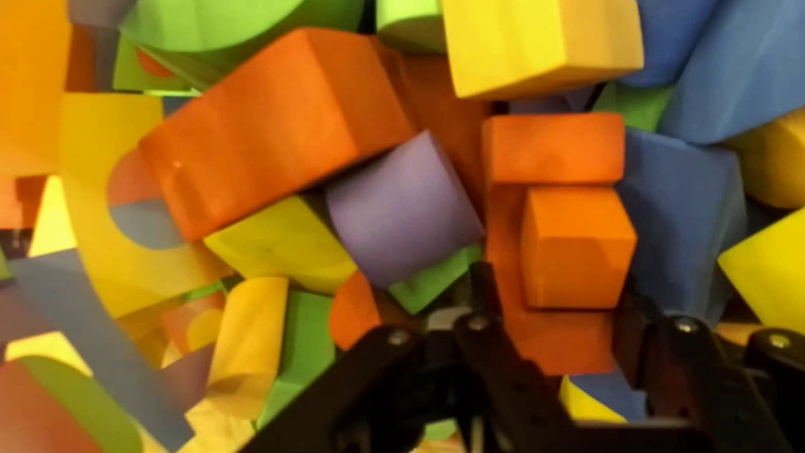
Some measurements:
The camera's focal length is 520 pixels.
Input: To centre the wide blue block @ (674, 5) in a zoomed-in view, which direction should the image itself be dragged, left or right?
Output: left
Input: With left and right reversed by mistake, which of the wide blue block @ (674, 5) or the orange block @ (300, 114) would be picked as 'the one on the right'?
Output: the orange block
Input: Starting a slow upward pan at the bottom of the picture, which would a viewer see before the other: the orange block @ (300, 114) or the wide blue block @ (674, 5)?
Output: the orange block
